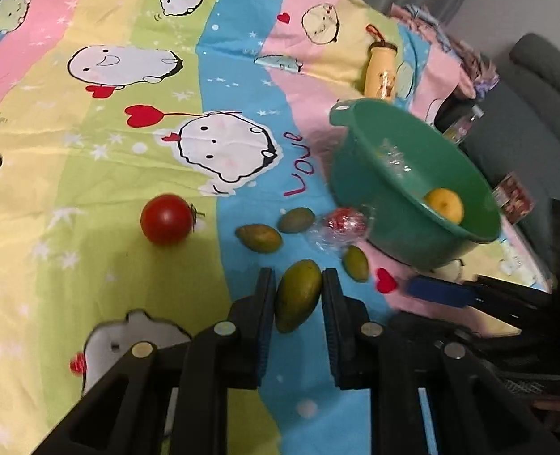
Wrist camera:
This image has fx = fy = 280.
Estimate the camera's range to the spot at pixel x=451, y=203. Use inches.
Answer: 9.9 inches
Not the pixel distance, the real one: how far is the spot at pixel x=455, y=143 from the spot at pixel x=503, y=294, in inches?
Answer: 29.0 inches
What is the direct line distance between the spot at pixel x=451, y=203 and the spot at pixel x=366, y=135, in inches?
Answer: 5.1 inches
